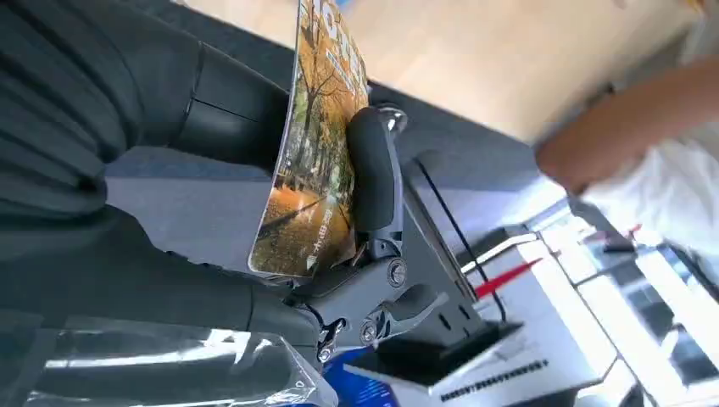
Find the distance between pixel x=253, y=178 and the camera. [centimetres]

158.6 centimetres, roughly.

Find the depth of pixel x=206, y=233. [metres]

That's 1.761 metres.

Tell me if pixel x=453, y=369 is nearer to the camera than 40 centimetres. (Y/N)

N

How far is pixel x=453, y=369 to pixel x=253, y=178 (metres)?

I get 1.121 metres.

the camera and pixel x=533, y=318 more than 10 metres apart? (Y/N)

N

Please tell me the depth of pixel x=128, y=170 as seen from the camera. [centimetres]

About 125.0 centimetres.

